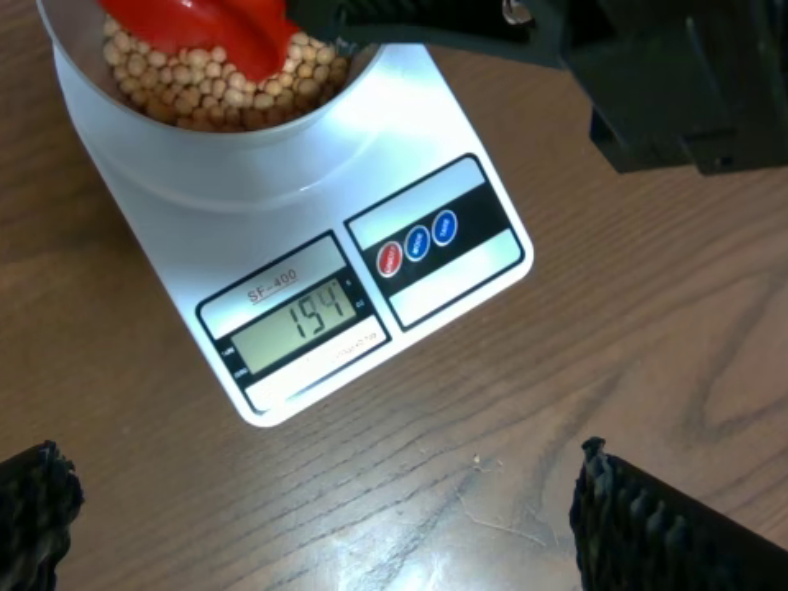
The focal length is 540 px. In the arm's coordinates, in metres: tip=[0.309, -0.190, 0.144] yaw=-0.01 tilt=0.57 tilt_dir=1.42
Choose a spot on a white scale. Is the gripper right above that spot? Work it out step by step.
White scale: at (327, 227)
Going straight down, the gripper lands at: (297, 409)
Gap right in the picture ≈ 0.011 m
Gap up in the picture ≈ 0.078 m
Picture right, in the arm's axes = (cos(yaw), sin(yaw)) = (cos(-0.01), sin(-0.01)) = (1.000, -0.010)
Picture up, in the arm's axes = (-sin(yaw), cos(yaw)) = (0.010, 1.000)
Move = gap right * picture right + gap up * picture up = 0.011 * (1.000, -0.010) + 0.078 * (0.010, 1.000) = (0.012, 0.078) m
New position = tip + move = (0.309, -0.190) + (0.012, 0.078) = (0.321, -0.112) m
Length of the move = sqrt(0.012^2 + 0.078^2) = 0.079 m
Lined up (within 0.02 m)? 0.079 >= 0.02, so no
